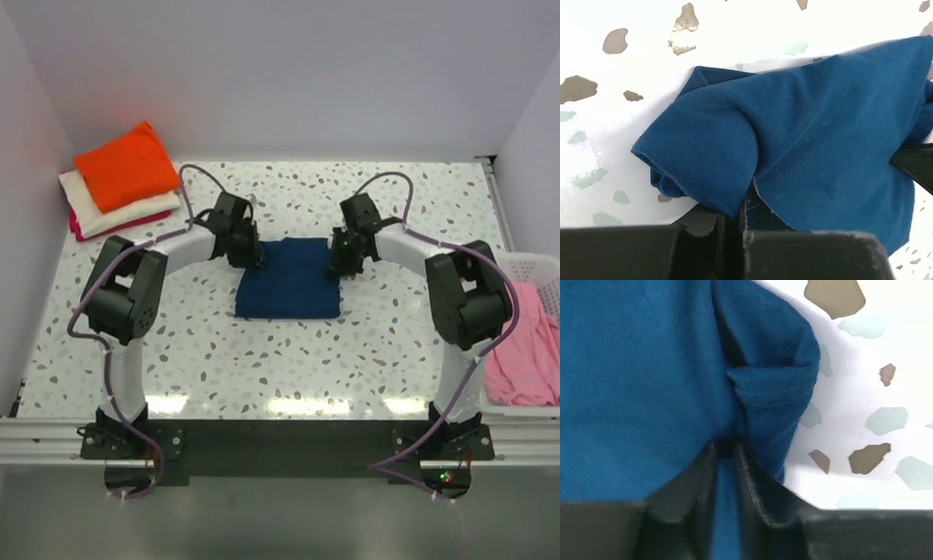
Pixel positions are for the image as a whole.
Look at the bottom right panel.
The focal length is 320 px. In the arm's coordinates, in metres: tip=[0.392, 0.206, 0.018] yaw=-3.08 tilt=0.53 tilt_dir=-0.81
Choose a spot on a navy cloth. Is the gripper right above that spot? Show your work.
Navy cloth: at (626, 349)
Going straight down, the gripper lands at: (724, 449)
Offset right in the image ~ -0.039 m
Offset up in the image ~ 0.047 m
Image right, in the arm's axes = (cos(yaw), sin(yaw)) = (cos(-3.08), sin(-3.08)) = (-0.998, -0.062)
Image up, in the arm's axes = (-sin(yaw), cos(yaw)) = (0.062, -0.998)
Move = offset right * image right + offset up * image up = -0.039 * (-0.998, -0.062) + 0.047 * (0.062, -0.998) = (0.042, -0.044) m
Target = tip + move = (0.392, 0.206) + (0.042, -0.044) = (0.434, 0.162) m
Distance to move = sqrt(0.042**2 + (-0.044)**2) = 0.061 m
Lined up (within 0.02 m)? 0.061 >= 0.02, so no
